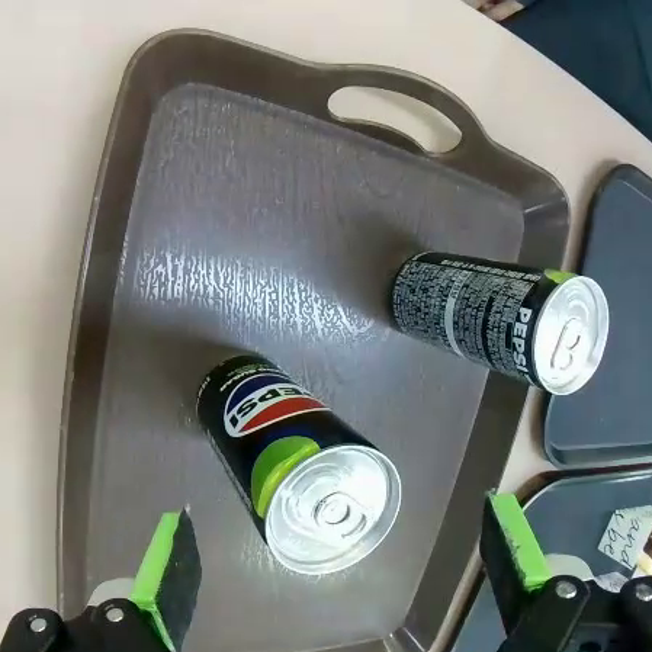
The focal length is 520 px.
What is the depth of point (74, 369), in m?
0.211
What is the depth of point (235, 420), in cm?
20.8
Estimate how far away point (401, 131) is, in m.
0.270
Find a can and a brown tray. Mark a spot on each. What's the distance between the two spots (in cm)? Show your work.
Can: pixel (527, 323), depth ~ 19.8 cm
Brown tray: pixel (253, 225), depth ~ 25.1 cm
Difference in the image plane ~ 12.8 cm
Depth difference = 25.1 - 19.8 = 5.3 cm
Distance = sqrt(difference in the image plane**2 + depth difference**2) = sqrt(12.8**2 + 5.3**2) = 13.9 cm
